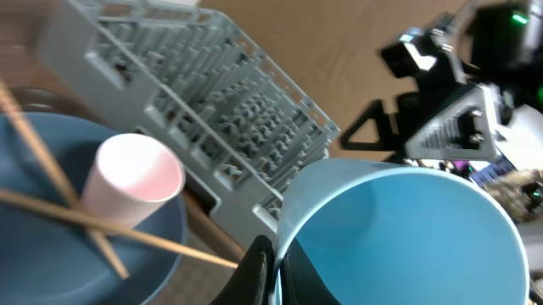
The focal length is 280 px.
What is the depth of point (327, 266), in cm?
14.4
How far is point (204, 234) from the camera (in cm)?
35.1
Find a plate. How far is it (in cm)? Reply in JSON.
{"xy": [57, 272], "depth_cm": 22.9}
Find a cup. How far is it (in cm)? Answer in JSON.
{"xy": [137, 176], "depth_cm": 27.2}
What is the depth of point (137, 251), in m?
0.277
